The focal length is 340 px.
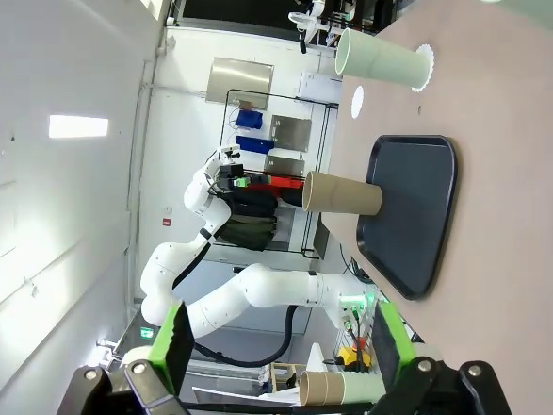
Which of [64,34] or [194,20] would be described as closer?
[64,34]

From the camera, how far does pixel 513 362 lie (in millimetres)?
270

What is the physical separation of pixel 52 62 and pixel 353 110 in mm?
2486

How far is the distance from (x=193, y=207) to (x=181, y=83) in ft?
11.95

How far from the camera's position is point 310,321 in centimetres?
436.2

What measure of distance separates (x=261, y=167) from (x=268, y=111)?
2.401ft

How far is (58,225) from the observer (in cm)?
262.6

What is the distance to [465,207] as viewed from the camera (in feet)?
1.36

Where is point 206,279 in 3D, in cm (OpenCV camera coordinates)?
(-87.5, 90.1, 414.1)

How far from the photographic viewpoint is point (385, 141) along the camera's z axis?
701mm

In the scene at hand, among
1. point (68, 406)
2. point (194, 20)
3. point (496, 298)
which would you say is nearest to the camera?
point (68, 406)

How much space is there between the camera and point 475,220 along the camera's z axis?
1.279ft

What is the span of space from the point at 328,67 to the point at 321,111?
0.61 m

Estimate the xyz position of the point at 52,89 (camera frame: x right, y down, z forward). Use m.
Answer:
(-1.814, -0.984, 2.231)

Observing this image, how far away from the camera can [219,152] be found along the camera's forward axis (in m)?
1.08

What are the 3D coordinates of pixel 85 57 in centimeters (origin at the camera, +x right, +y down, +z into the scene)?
(-176.0, -141.3, 259.5)

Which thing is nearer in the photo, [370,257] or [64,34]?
[370,257]

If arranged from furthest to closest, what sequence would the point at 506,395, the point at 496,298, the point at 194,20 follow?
the point at 194,20 → the point at 496,298 → the point at 506,395

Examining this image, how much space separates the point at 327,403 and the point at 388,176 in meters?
0.52

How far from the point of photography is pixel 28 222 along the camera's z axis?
2166 mm

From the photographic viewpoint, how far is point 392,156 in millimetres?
670

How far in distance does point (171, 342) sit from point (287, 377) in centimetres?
367.0

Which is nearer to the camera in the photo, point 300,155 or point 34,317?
point 34,317
